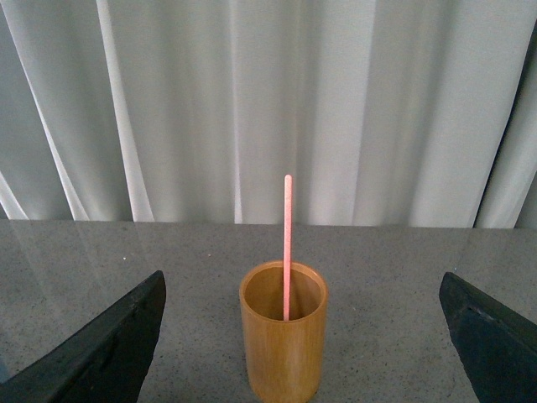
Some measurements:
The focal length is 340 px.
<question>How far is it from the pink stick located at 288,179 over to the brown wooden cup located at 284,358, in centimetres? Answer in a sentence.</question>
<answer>The direct distance between the pink stick located at 288,179 and the brown wooden cup located at 284,358 works out to 17.0 centimeters.</answer>
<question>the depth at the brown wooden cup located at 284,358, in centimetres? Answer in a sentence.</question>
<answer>Looking through the camera, the brown wooden cup located at 284,358 is about 30.3 centimeters away.</answer>
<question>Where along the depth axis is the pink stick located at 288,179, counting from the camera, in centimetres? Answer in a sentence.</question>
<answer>The distance from the camera to the pink stick located at 288,179 is 33.7 centimeters.</answer>
